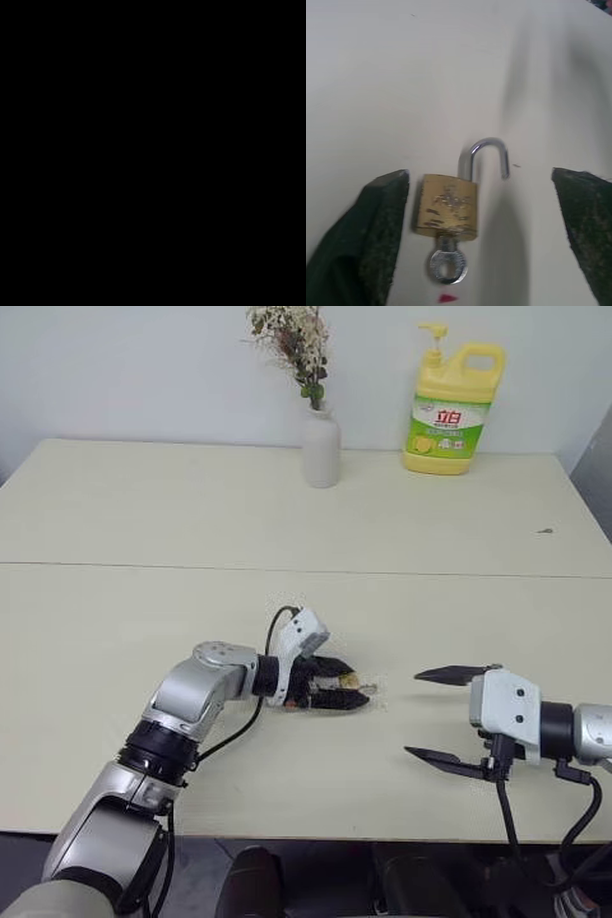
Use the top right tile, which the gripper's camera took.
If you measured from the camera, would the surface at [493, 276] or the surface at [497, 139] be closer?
The surface at [493, 276].
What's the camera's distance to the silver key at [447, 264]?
Approx. 3.9 in.
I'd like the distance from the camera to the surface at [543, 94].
Approx. 7.8 in.
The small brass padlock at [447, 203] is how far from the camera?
Approx. 4.0 in.
